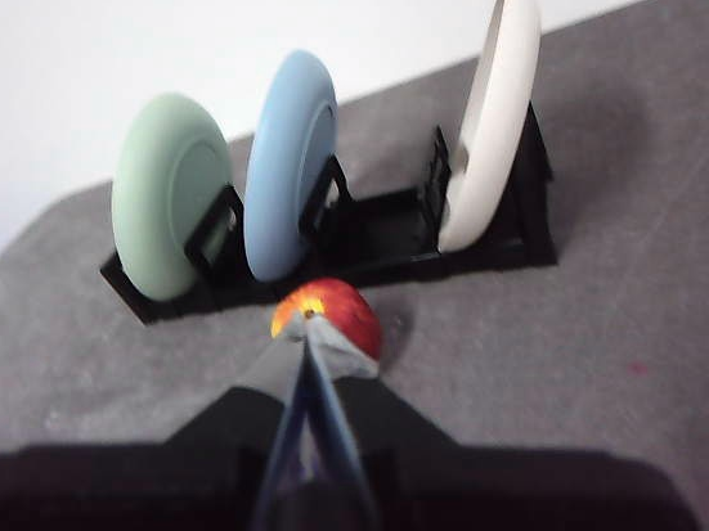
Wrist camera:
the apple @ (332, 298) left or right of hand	right
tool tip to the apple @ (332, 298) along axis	22.1 centimeters
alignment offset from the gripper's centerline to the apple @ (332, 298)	1.7 centimeters to the right and 11.3 centimeters down
